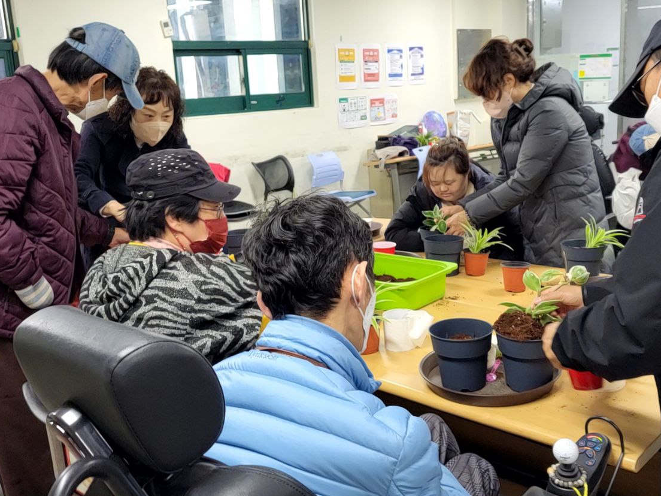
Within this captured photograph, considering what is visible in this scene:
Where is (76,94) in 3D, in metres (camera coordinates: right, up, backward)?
(-0.84, 0.51, -2.19)

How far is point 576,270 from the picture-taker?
1689mm

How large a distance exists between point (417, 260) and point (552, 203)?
0.70 m

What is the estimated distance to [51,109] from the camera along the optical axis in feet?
6.82

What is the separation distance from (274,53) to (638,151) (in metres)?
3.82

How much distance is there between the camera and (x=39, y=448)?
218cm

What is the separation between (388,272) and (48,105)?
1263 millimetres

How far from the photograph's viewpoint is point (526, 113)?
265 cm

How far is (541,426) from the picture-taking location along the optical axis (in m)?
1.39

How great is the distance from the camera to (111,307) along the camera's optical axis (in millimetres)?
1648

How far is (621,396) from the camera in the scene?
1512 millimetres

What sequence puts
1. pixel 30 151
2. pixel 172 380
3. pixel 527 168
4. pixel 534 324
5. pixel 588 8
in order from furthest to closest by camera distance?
pixel 588 8 → pixel 527 168 → pixel 30 151 → pixel 534 324 → pixel 172 380

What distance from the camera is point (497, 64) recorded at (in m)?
2.62

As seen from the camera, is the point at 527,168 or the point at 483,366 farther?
the point at 527,168

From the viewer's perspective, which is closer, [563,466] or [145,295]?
[563,466]

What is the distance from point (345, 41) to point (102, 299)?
5283 mm

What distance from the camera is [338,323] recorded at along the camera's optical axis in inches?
47.1

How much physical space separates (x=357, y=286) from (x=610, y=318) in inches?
18.7

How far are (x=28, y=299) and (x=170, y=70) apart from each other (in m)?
3.58

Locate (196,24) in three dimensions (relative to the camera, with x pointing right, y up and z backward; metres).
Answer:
(-1.12, 1.87, -5.51)

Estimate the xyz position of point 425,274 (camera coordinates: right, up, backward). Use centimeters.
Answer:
(34, -9, -232)

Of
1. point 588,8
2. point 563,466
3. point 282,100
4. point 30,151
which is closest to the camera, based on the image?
point 563,466

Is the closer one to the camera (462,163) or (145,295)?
(145,295)
